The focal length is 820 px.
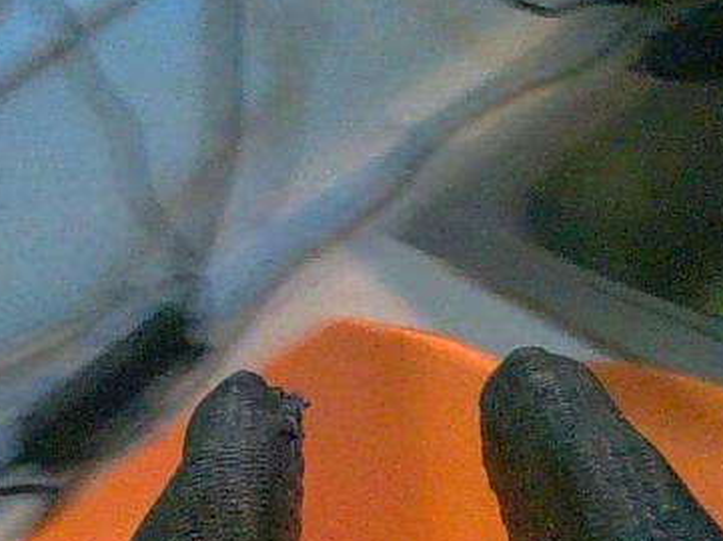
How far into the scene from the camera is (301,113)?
0.56 m

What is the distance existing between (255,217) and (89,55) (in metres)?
0.15

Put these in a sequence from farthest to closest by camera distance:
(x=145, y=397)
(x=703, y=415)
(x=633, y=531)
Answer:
(x=145, y=397) → (x=703, y=415) → (x=633, y=531)

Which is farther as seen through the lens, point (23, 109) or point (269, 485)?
point (23, 109)

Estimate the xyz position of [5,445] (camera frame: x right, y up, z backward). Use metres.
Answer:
(-0.229, -0.113, -0.501)

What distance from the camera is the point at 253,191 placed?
0.56m

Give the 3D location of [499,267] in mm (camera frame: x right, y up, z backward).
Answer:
(64, 0, -382)

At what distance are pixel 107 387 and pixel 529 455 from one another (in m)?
0.46

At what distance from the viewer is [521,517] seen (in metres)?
0.09

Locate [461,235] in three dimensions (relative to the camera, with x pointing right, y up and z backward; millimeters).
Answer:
(52, 17, -434)

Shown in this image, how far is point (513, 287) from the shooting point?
0.36m

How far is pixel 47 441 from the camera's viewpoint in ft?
1.60

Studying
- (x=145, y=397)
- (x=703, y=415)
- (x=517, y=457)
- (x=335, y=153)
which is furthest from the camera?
(x=335, y=153)

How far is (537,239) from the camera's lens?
382mm

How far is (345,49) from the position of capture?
558mm

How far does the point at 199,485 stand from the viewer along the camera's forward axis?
0.236 ft

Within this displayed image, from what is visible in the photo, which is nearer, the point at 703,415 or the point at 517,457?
the point at 517,457

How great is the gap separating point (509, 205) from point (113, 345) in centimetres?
26.2

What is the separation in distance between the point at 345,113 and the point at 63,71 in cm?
18.8

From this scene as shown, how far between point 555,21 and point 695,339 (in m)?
0.38

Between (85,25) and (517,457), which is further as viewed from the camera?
(85,25)

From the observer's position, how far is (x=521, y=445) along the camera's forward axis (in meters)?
0.08

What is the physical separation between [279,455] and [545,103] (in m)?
0.47
